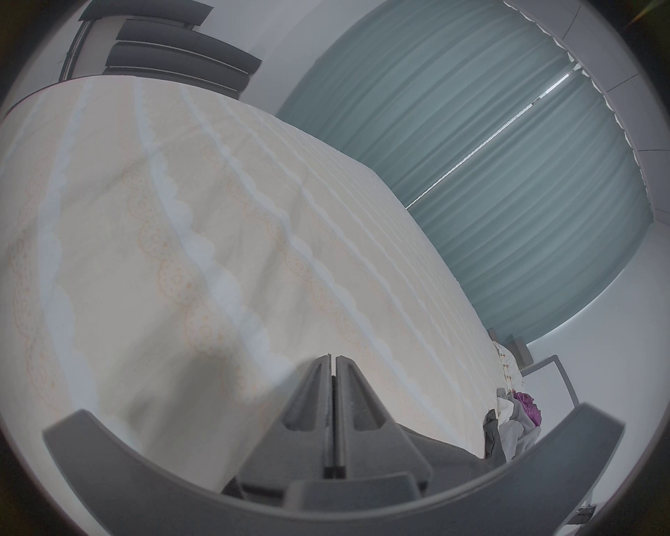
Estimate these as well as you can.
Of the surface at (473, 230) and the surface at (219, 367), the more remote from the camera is the surface at (473, 230).
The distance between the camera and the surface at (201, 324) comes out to 7 cm.
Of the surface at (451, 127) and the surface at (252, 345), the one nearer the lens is the surface at (252, 345).
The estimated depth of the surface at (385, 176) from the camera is 131 cm.
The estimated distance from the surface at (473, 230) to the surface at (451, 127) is 80 cm.
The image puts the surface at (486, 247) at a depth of 113 cm.
